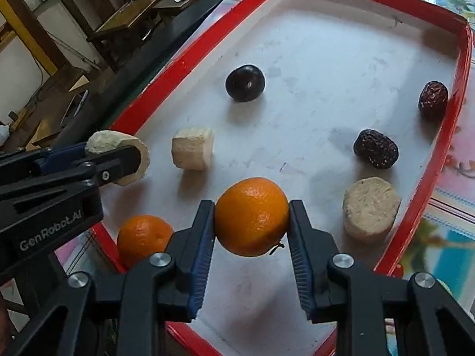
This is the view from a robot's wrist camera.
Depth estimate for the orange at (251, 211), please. 4.1 in
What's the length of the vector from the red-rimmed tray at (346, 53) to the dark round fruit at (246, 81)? 3.5 in
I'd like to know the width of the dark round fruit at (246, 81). 1.1 in
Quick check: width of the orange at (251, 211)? 1.2 in
